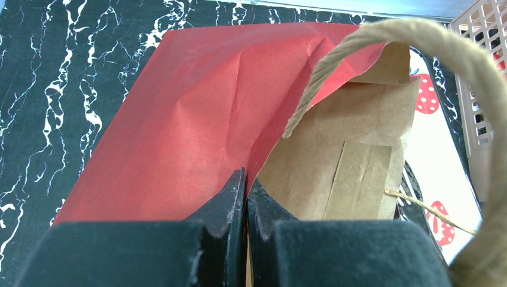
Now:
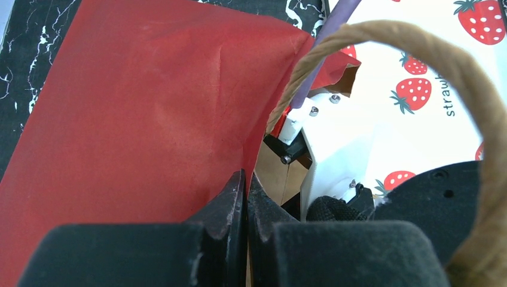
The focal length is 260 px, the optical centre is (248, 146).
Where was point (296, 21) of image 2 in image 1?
hidden
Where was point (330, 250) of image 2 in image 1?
on the gripper
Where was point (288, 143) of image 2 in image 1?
moved
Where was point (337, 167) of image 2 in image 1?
moved
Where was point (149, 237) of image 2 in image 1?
on the gripper
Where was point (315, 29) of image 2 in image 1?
hidden
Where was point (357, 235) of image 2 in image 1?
on the gripper
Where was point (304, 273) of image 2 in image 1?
on the gripper
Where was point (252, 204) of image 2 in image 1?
on the gripper
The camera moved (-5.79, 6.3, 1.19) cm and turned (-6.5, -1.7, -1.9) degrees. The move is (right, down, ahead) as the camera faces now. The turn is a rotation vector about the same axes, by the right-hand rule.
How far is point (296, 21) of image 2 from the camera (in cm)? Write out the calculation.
In image 1: hidden, so can't triangulate
Depth ~ 37.3 cm
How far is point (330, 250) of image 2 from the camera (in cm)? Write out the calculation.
In image 1: it moves with the camera, so can't triangulate
Depth ~ 3.2 cm
